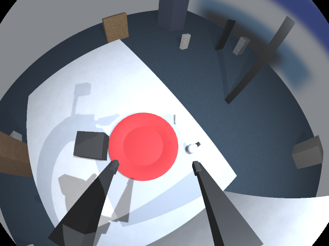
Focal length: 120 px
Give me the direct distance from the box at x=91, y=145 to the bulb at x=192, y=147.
373 mm
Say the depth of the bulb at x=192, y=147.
425 mm
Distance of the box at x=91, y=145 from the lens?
374 mm
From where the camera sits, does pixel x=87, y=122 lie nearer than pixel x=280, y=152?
yes
